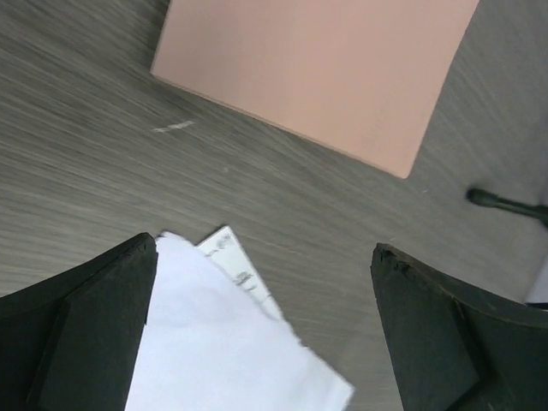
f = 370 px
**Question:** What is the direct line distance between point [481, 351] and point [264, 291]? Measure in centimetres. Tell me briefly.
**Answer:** A string stretched from point [481, 351] to point [264, 291] would measure 21.5 cm.

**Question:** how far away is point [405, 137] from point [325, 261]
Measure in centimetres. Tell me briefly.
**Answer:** The real-world distance between point [325, 261] and point [405, 137] is approximately 12.5 cm.

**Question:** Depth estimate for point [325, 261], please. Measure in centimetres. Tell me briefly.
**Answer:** From where the picture was taken, point [325, 261] is about 31.0 cm away.

